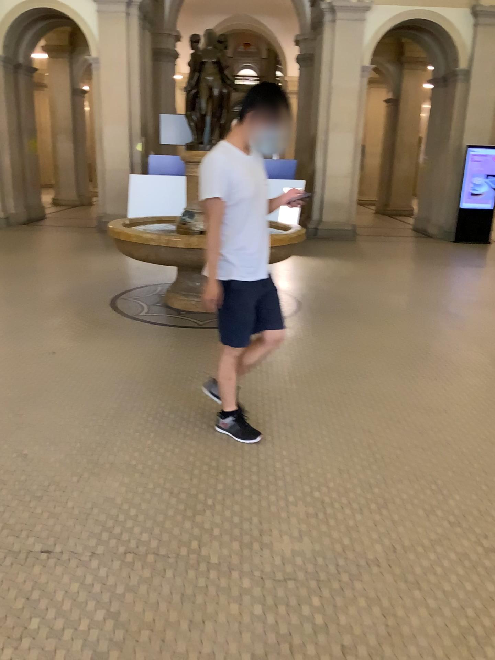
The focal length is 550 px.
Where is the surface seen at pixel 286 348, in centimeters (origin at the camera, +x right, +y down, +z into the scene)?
(29, 16, 430)

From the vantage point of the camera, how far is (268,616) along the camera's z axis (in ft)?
5.89

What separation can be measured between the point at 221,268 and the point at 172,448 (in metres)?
0.96

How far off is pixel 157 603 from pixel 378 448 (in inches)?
57.5

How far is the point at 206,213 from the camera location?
7.96 ft

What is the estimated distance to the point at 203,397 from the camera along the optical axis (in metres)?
3.46

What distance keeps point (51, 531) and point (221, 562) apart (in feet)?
2.28

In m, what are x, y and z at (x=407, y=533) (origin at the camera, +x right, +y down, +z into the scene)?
(0.64, 0.83, 2.22)

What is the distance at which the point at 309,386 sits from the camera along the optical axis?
364cm

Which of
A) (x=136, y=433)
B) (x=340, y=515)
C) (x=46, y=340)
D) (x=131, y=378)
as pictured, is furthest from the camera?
(x=46, y=340)

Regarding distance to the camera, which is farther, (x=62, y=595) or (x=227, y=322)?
(x=227, y=322)

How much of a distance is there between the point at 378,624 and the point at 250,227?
1.71 meters

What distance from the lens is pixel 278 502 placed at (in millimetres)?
2396

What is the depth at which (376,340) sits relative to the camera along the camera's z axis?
4555 millimetres

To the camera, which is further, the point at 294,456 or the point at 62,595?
the point at 294,456

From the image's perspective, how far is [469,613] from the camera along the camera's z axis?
1.84m

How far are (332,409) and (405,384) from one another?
70 centimetres

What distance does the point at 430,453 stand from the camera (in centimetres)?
284

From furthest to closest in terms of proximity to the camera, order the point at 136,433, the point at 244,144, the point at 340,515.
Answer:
the point at 136,433 → the point at 244,144 → the point at 340,515

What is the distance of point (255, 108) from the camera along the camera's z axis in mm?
2451

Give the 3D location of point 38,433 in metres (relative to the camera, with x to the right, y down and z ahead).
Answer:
(-1.12, 0.56, 2.93)

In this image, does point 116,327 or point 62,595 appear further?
point 116,327

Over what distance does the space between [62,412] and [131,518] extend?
1132mm
